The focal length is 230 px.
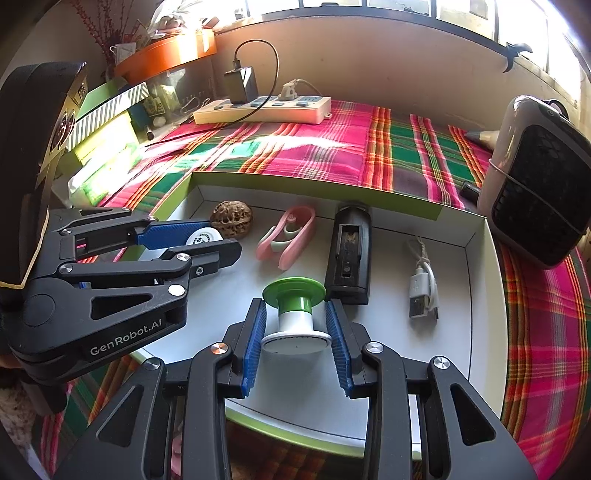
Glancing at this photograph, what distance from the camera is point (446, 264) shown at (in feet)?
0.452

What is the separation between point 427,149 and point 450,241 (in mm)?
172

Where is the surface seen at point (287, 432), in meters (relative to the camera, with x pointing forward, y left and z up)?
(0.085, 0.003, -0.091)

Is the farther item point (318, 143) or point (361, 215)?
point (318, 143)

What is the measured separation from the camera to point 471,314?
0.113 meters

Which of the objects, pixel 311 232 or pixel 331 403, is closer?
pixel 331 403

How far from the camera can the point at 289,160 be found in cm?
23.4

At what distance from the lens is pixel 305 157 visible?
0.236 meters

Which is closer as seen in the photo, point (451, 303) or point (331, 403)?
point (331, 403)

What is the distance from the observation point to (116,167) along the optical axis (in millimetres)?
261

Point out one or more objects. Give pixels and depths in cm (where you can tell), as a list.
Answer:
- USB cable (423, 288)
- black holder (349, 255): 12.8 cm
- orange pot (166, 52)
- pink clip (288, 239): 15.0 cm

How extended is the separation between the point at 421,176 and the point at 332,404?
0.718ft

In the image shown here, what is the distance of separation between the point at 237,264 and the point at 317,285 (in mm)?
70

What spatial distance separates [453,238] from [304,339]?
0.435 ft

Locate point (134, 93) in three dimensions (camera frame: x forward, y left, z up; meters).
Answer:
(0.293, 0.323, 0.313)

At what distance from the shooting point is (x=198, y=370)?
63mm

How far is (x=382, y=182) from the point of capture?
0.659 feet

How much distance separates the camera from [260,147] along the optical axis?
0.261 metres
